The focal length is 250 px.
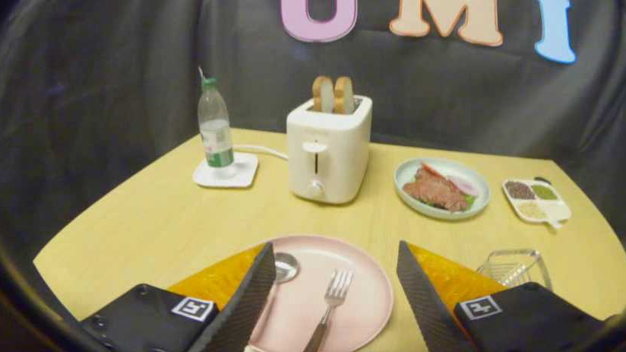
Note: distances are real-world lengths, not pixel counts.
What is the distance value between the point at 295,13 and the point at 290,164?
595mm

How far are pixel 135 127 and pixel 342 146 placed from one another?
0.845 metres

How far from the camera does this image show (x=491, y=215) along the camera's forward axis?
1.286 ft

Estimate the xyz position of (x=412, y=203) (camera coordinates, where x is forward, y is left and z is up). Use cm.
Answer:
(42.1, -17.6, -6.0)

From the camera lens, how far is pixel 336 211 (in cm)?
44.5

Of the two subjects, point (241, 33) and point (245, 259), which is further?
point (241, 33)

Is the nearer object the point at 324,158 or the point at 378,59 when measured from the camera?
the point at 324,158

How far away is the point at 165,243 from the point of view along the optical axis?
0.356 meters

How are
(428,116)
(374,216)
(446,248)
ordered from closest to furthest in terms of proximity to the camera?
(446,248)
(374,216)
(428,116)

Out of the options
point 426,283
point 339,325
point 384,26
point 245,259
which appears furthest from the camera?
point 384,26

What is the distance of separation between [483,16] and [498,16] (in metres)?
0.055

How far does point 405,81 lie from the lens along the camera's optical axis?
2.168ft

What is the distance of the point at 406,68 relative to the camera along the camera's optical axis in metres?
0.635

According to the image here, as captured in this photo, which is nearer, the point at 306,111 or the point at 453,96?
the point at 306,111

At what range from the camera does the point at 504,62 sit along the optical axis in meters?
0.501

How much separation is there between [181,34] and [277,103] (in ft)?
1.670

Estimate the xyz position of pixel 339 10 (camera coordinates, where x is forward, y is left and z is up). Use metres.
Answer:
(0.590, -0.063, 0.570)

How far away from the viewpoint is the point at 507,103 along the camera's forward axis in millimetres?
564

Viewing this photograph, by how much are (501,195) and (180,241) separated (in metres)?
0.646

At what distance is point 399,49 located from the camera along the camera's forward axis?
0.608 metres

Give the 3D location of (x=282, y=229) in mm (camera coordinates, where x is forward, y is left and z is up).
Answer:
(405, 52, -103)

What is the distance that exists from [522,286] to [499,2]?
33.33 inches

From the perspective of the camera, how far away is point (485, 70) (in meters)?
0.541
